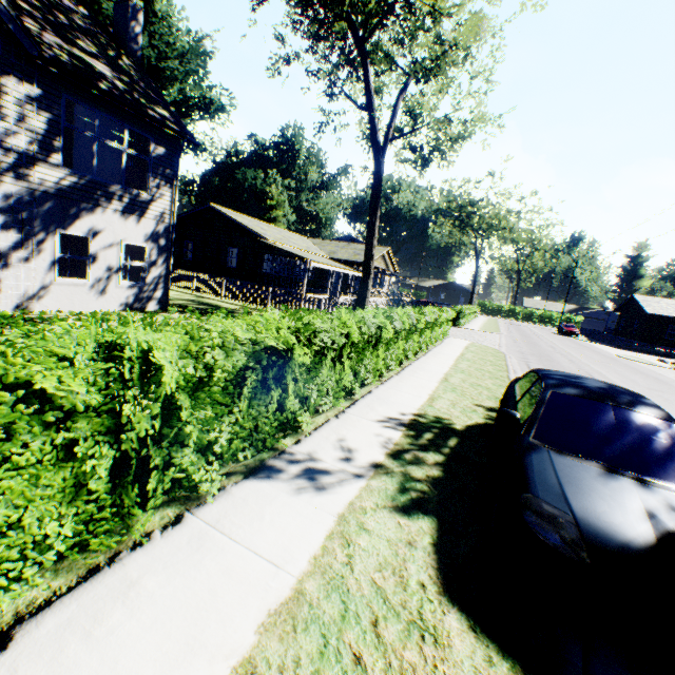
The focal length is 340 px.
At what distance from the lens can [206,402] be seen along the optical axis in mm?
3162

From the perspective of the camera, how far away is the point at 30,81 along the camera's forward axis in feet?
29.6

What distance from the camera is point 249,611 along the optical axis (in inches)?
93.0

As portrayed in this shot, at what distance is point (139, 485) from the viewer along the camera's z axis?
357 centimetres

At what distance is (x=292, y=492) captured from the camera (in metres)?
3.73

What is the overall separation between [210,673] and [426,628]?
148 centimetres

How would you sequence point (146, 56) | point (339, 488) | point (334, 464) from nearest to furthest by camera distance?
point (339, 488) < point (334, 464) < point (146, 56)

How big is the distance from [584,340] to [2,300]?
169 ft

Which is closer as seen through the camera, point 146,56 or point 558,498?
point 558,498

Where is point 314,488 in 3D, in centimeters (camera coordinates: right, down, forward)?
(-26, 173, 385)

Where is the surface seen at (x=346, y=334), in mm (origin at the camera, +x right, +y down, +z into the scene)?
(170, -50, 6395)

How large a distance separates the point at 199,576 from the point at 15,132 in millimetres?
12262

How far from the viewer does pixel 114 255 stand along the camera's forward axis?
11922 mm

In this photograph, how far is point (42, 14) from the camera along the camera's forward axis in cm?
1055

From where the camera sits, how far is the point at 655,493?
299cm

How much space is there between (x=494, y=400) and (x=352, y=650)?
24.7 feet

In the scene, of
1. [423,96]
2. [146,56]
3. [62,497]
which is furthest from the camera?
[146,56]

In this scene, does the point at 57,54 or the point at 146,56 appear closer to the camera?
the point at 57,54

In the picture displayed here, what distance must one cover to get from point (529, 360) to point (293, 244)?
68.0 ft

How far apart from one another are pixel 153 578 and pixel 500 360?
15.5m

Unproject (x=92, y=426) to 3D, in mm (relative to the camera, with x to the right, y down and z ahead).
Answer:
(-1707, 620, 2350)

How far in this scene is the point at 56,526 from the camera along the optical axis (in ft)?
7.13

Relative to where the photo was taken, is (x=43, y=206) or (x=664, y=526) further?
(x=43, y=206)
